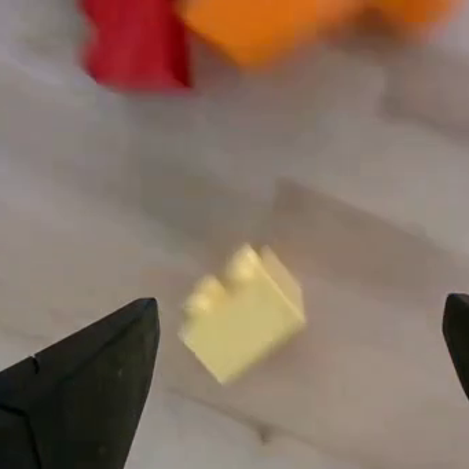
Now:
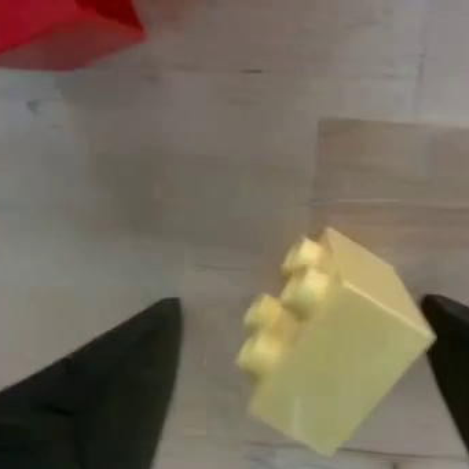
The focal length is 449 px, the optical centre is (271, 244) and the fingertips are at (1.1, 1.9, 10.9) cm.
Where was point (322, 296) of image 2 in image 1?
[248, 282]
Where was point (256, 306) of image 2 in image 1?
[206, 276]
